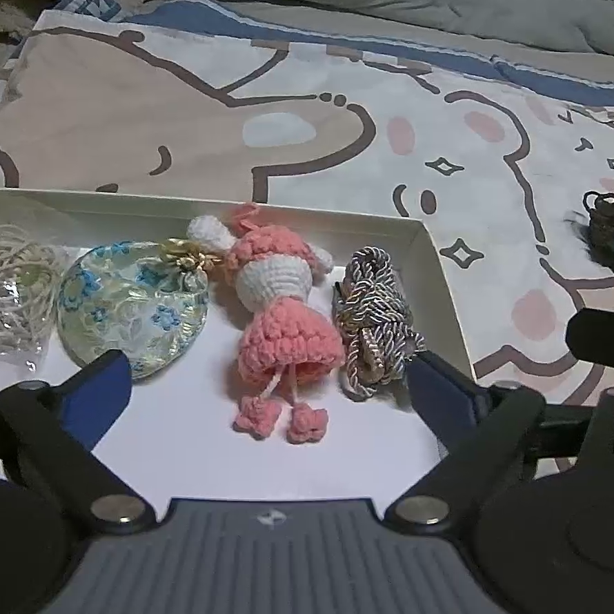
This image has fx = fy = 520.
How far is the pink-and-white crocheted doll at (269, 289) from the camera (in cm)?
31.3
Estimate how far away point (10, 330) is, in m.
0.264
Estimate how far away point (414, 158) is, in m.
0.444
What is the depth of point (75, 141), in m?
0.401
